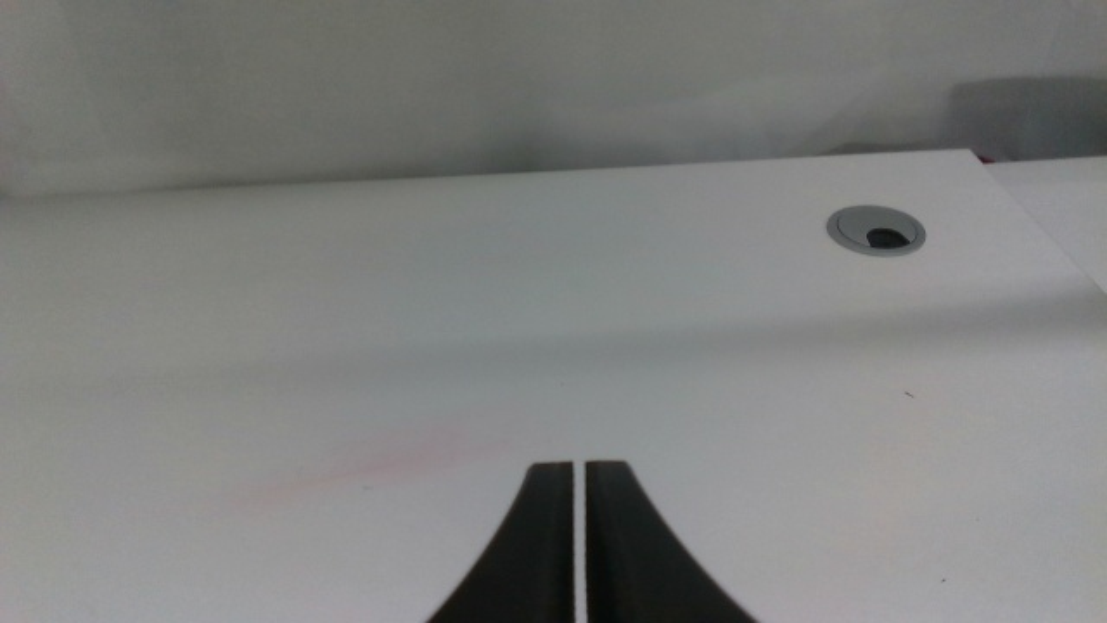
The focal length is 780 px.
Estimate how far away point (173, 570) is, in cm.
31.5
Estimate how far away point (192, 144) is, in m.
0.549
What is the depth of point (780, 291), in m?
0.441
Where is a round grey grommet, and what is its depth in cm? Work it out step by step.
Pixel: (874, 231)
Endpoints: (827, 231), (924, 231)
Size in the image = 924 - 827 = 97 px
Real size: about 5.8 cm
Distance from the camera = focal length * real size / size in the image = 780 * 5.8 / 97 = 46.6 cm
